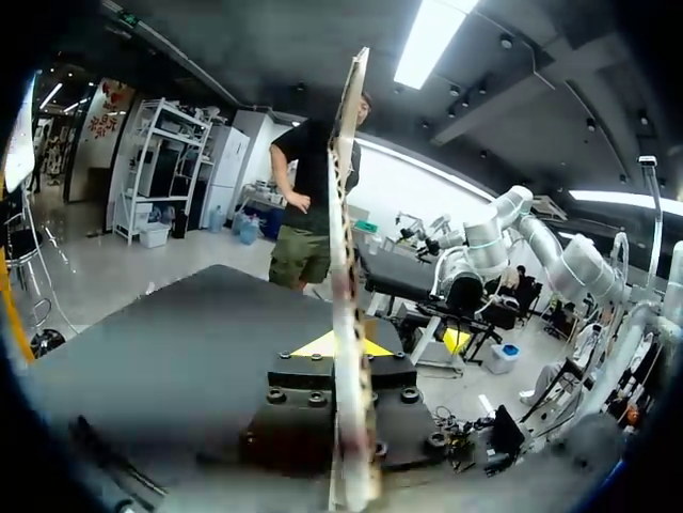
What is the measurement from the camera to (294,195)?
1.107m

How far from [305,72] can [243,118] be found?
73.86 inches

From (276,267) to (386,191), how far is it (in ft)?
13.684

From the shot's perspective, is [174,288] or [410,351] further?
[410,351]

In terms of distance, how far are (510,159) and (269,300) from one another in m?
5.347

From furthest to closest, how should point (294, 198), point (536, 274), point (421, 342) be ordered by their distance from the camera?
point (536, 274)
point (421, 342)
point (294, 198)

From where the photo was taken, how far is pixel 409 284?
1379 mm

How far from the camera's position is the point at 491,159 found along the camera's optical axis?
416.4 cm

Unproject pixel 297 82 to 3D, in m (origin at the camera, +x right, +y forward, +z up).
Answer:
(-0.915, 3.494, 3.322)

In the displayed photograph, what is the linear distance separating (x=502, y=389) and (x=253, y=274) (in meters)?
3.141

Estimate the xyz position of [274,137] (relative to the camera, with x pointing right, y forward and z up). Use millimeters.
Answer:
(-1645, 4748, 2717)

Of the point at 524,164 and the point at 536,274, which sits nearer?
the point at 524,164

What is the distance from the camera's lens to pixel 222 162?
338.5cm

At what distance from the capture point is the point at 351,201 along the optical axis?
4.915 m

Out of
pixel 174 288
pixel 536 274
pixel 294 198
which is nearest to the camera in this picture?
pixel 174 288

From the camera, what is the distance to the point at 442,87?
248.7 cm

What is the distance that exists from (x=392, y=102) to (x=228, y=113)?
363.4 cm

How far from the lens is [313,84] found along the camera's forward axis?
3.512m

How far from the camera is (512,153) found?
332.8 cm

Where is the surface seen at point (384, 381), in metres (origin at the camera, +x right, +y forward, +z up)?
(0.015, 0.070, -0.047)

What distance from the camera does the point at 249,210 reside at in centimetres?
440.7

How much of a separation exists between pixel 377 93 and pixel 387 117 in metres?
0.953

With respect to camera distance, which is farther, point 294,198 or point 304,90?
point 304,90
